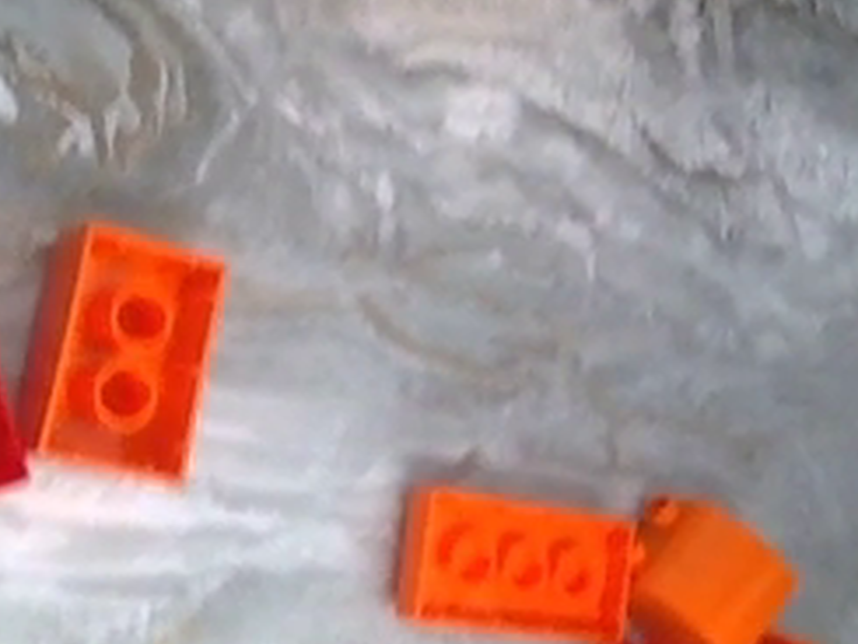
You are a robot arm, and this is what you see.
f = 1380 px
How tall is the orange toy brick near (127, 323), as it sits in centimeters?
2.3 centimeters
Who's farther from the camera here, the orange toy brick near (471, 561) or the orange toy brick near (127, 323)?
The orange toy brick near (471, 561)
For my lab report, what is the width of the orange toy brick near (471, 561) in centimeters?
3.1 centimeters
